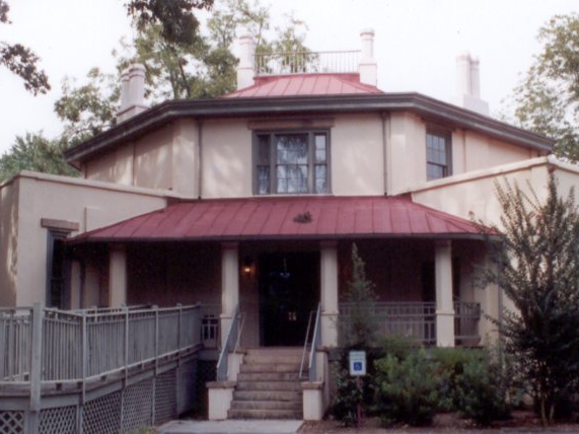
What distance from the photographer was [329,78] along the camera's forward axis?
24.3 metres

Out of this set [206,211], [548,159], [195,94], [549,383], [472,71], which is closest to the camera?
[549,383]

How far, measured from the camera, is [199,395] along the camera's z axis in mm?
18401

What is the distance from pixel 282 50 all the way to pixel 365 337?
92.6ft

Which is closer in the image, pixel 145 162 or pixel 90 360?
pixel 90 360

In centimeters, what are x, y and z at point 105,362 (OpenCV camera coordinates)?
(-273, 217, 1290)

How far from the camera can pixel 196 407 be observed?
1815 centimetres

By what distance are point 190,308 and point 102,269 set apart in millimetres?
3126

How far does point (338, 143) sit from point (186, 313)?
5.84 meters

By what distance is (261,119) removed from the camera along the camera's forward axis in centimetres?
2117

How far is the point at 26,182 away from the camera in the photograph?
18.0 m

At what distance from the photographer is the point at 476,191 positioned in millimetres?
18447

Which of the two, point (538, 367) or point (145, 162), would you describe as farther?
point (145, 162)

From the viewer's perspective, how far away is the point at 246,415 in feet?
52.1

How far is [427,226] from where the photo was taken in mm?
17696

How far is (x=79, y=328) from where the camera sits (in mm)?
11822

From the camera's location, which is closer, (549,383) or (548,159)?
(549,383)

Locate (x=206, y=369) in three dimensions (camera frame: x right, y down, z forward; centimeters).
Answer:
(-181, 333, 1882)

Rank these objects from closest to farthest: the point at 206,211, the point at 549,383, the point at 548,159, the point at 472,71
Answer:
the point at 549,383, the point at 548,159, the point at 206,211, the point at 472,71

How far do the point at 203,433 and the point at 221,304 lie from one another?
18.8ft

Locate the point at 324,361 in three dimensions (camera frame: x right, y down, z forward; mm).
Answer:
(704, 2865, 17065)

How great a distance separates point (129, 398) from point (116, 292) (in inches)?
200

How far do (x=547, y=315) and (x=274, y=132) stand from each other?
9.49 m
